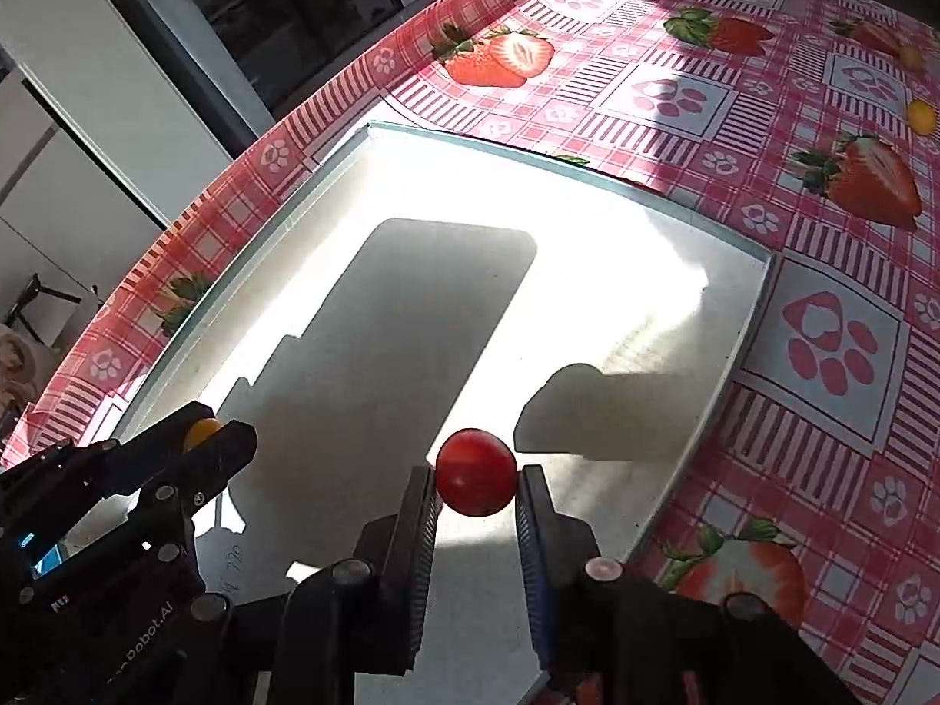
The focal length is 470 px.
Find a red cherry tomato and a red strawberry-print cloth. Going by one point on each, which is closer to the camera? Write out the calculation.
Red cherry tomato: at (476, 473), depth ≈ 11.5 cm
Red strawberry-print cloth: at (832, 346), depth ≈ 14.7 cm
Compare the depths: 11.5 < 14.7
Closer to the camera: red cherry tomato
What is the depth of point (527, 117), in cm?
25.2
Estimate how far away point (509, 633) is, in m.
0.14
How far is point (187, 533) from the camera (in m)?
0.12
